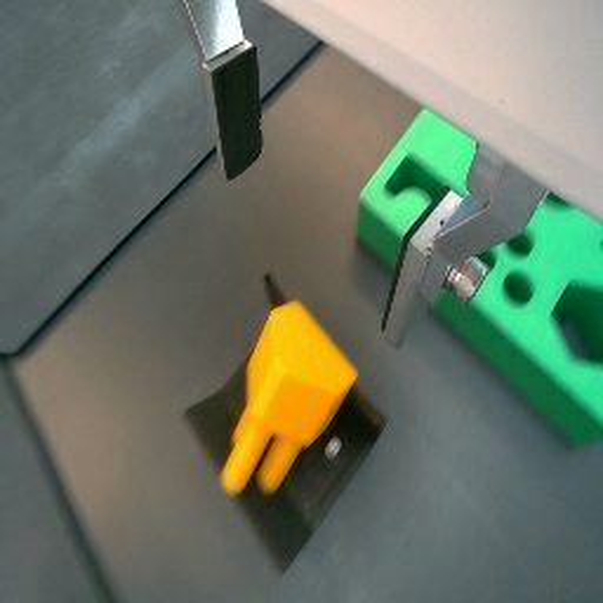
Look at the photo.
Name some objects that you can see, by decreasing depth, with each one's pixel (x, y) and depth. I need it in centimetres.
- green block with holes: [535, 319], 27.4 cm
- yellow plug: [297, 378], 22.3 cm

